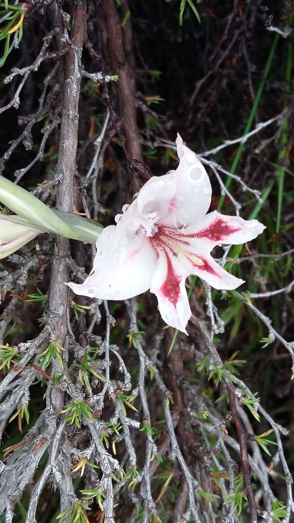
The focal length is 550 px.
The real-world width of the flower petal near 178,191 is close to 23 millimetres.
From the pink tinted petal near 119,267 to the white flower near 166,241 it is 24 millimetres.
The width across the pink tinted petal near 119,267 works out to 23 millimetres.
